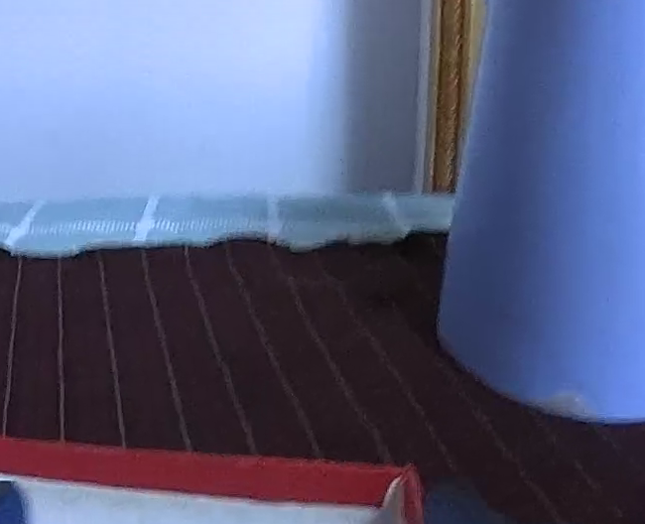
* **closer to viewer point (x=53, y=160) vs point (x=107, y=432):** point (x=107, y=432)
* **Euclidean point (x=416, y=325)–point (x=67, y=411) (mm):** 181
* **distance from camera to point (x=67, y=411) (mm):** 292
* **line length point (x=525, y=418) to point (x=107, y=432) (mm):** 176
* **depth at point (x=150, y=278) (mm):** 413
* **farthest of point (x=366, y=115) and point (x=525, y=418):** point (x=366, y=115)
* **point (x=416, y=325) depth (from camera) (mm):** 380
